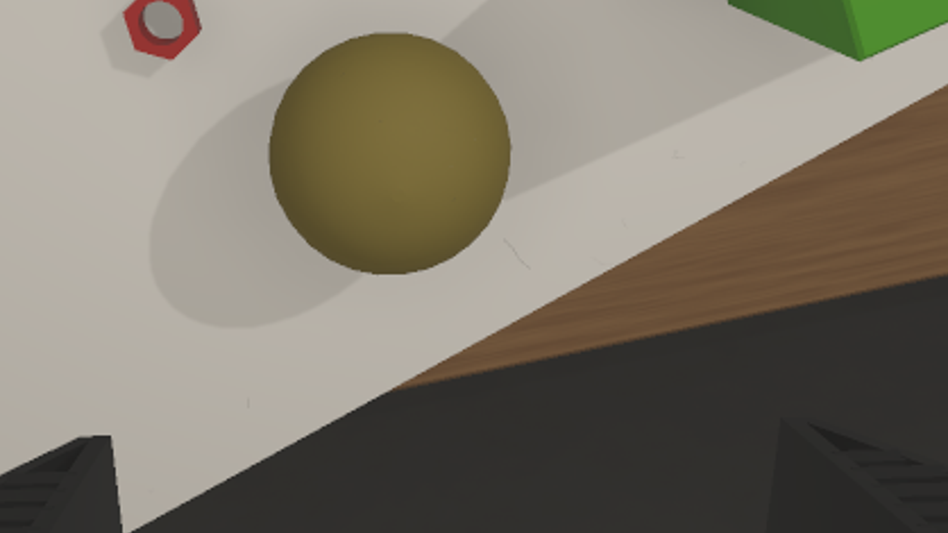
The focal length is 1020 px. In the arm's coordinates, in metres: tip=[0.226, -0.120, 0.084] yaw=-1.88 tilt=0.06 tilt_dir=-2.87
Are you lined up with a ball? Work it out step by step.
Ball: pixel (388, 153)
Spot straight below the gripper: (391, 211)
Error right in the image: about 0.000 m
Error up in the image: about 0.013 m
Image right, in the arm's axes = (cos(yaw), sin(yaw)) = (cos(-1.88), sin(-1.88)) = (-0.304, -0.953)
Image up, in the arm's axes = (-sin(yaw), cos(yaw)) = (0.953, -0.304)
Move = error right * image right + error up * image up = 0.000 * (-0.304, -0.953) + 0.013 * (0.953, -0.304) = (0.012, -0.004) m
New position = tip + move = (0.226, -0.120) + (0.012, -0.004) = (0.238, -0.124) m
Distance to move = sqrt(0.012^2 + (-0.004)^2) = 0.013 m
Lined up (within 0.02 m)? 0.013 < 0.02, so yes
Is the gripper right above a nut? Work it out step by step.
Nut: pixel (141, 30)
Spot straight below the gripper: (391, 211)
Error right in the image: about -0.057 m
Error up in the image: about 0.030 m
Image right, in the arm's axes = (cos(yaw), sin(yaw)) = (cos(-1.88), sin(-1.88)) = (-0.304, -0.953)
Image up, in the arm's axes = (-sin(yaw), cos(yaw)) = (0.953, -0.304)
Move = error right * image right + error up * image up = -0.057 * (-0.304, -0.953) + 0.030 * (0.953, -0.304) = (0.046, 0.045) m
New position = tip + move = (0.226, -0.120) + (0.046, 0.045) = (0.272, -0.075) m
Distance to move = sqrt(0.046^2 + 0.045^2) = 0.064 m
Lined up (within 0.02 m)? 0.064 >= 0.02, so no
